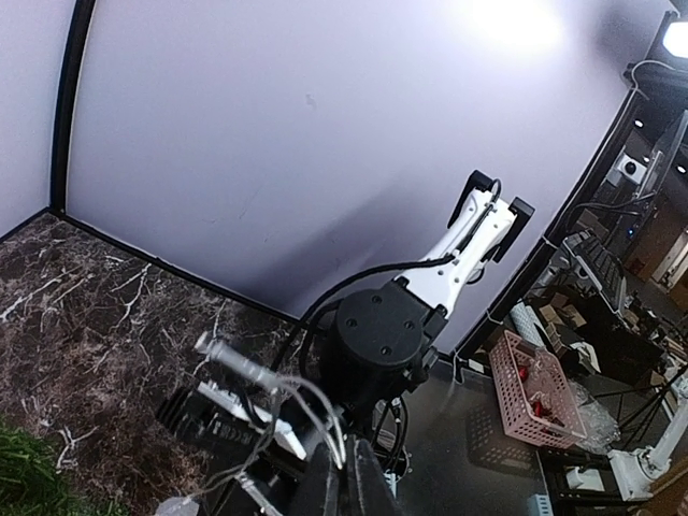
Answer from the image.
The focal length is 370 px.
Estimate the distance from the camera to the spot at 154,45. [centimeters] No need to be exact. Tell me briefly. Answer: 54 centimetres from the camera.
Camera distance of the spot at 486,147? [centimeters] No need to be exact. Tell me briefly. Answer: It's about 58 centimetres away.
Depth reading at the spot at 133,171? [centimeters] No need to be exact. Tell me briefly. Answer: Looks like 67 centimetres.
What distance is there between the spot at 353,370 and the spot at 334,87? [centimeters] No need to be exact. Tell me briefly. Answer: I get 48 centimetres.
